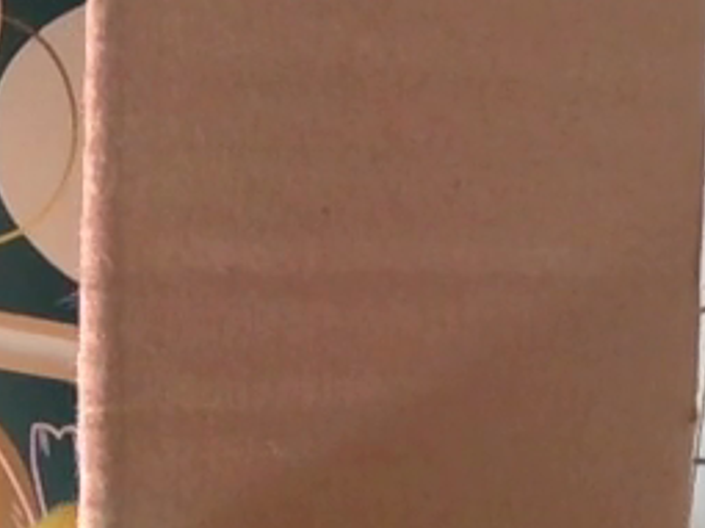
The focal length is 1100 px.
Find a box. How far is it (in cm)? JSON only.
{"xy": [385, 366], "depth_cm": 7.0}
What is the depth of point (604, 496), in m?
0.073
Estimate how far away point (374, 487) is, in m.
0.070
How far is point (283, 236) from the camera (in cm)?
6.9
